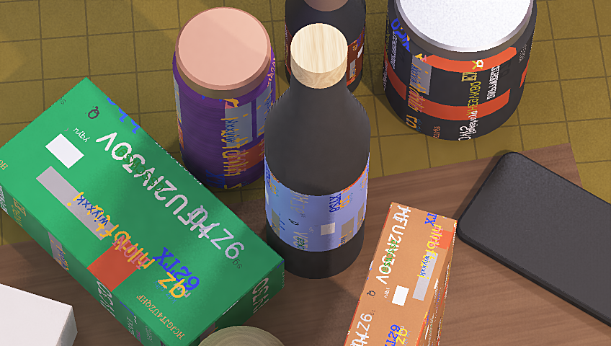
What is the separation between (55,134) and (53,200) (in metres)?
0.045

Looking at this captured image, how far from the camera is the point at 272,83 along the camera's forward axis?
1382 millimetres

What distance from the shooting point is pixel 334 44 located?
1246mm

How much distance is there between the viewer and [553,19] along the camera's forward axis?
1.521 meters

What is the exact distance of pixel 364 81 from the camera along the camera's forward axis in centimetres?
150.0

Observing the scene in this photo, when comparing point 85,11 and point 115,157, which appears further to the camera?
point 85,11

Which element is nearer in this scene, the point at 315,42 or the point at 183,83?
the point at 315,42

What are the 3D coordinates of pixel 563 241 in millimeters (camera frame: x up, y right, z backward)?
(-42, 157, -1441)

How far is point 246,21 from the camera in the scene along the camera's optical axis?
136.9cm

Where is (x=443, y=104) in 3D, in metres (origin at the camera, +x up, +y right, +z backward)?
(0.041, 0.084, -1.435)

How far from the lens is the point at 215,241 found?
1.404 metres

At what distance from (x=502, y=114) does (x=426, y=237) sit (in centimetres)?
24.5

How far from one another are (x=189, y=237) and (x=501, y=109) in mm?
211

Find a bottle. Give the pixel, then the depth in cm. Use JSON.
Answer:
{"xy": [316, 160], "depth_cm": 130.5}

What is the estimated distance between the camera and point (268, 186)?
4.483 ft

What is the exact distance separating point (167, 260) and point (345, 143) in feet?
0.511

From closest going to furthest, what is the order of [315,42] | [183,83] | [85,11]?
[315,42] → [183,83] → [85,11]

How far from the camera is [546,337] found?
1421 mm
